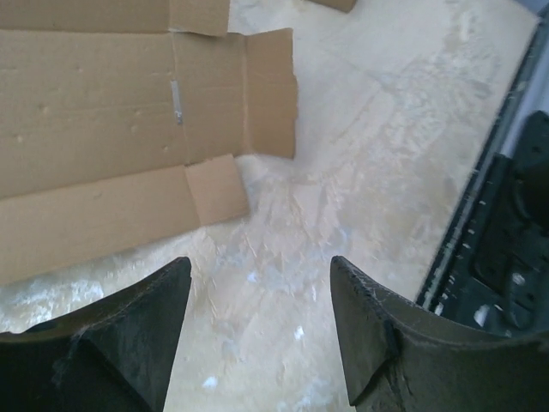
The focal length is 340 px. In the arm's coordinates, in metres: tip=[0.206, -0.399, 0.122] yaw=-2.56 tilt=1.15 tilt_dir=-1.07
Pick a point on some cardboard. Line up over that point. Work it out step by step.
Cardboard: pixel (117, 100)
Where the gripper would land: (241, 286)
Gap right in the image ≈ -0.088 m
Gap up in the image ≈ 0.109 m
Image right, in the arm's axes = (cos(yaw), sin(yaw)) = (cos(-2.56), sin(-2.56)) = (-0.836, -0.549)
Image up, in the arm's axes = (-sin(yaw), cos(yaw)) = (0.549, -0.836)
Move = gap right × image right + gap up × image up = -0.088 × (-0.836, -0.549) + 0.109 × (0.549, -0.836) = (0.133, -0.043) m
New position = tip + move = (0.206, -0.399) + (0.133, -0.043) = (0.339, -0.442) m
Distance to move = √(0.133² + (-0.043)²) = 0.140 m
Lined up to begin with (within 0.02 m)? 0.140 ≥ 0.02, so no
